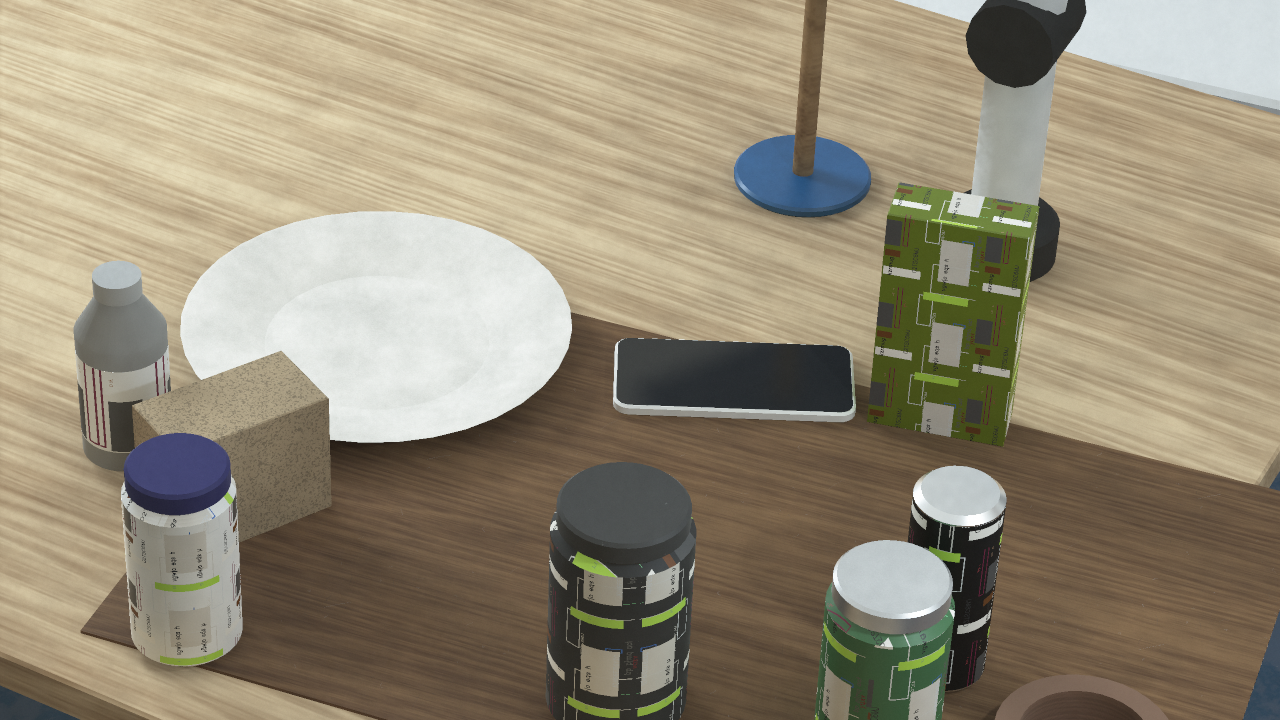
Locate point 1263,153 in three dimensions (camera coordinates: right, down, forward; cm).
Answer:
(45.5, -15.1, 243.1)

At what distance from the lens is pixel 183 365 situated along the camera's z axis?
2180 mm

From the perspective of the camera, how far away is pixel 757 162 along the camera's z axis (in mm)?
2382

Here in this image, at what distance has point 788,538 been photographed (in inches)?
81.02

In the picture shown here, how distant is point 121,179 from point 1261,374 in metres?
0.80

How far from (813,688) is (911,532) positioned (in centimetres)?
11.9

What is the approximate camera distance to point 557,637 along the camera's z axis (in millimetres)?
1874

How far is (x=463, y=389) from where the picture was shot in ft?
7.08

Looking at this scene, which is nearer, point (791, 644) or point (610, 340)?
point (791, 644)

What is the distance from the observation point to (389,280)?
2.25m

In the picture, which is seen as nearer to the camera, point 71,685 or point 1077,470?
point 71,685

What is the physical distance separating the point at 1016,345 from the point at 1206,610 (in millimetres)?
206

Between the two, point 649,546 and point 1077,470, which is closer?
point 649,546

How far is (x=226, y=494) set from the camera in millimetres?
1892

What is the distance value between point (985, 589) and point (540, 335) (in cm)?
41.5

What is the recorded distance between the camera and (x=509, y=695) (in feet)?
6.35

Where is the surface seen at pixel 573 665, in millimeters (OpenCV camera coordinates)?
(-37, 172, 1873)

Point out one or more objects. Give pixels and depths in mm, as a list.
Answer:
- plate (386, 320): 2217 mm
- can (969, 552): 1882 mm
